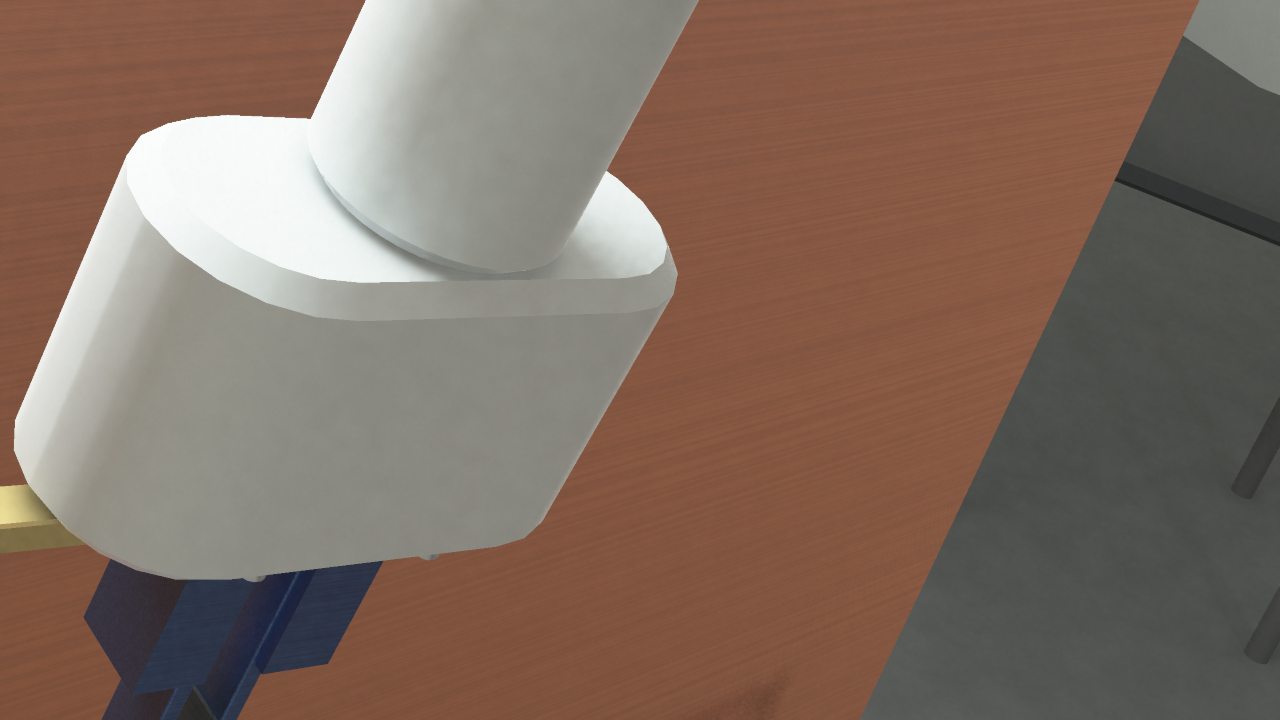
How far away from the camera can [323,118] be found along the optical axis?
0.336m

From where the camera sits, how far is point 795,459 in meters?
0.779

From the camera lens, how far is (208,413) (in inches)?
12.77

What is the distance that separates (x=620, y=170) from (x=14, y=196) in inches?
7.50

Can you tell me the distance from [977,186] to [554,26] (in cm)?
47.0

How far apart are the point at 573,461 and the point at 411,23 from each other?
3.57 inches

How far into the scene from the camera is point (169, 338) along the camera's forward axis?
1.050 feet

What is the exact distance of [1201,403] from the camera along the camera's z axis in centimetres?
303.0

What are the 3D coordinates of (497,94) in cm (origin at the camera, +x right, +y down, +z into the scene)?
(-1.9, -3.6, 31.9)

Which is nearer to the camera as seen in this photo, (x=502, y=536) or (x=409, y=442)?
(x=409, y=442)

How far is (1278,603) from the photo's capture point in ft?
8.061

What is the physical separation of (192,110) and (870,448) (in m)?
0.387

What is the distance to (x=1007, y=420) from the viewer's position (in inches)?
109.98

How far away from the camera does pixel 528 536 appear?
0.677 metres

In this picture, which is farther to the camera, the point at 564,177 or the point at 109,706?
the point at 109,706

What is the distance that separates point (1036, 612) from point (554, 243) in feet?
7.017

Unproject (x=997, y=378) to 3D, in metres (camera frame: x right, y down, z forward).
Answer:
(0.130, 0.007, 0.868)

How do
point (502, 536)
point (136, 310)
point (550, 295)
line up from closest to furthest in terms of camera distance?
1. point (136, 310)
2. point (550, 295)
3. point (502, 536)

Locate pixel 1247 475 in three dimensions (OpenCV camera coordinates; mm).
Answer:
(719, 137, 2815)

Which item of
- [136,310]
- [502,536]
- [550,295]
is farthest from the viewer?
[502,536]

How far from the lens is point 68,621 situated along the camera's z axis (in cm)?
54.3

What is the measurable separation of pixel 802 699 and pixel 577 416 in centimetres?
54.7

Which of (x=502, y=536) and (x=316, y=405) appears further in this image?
(x=502, y=536)
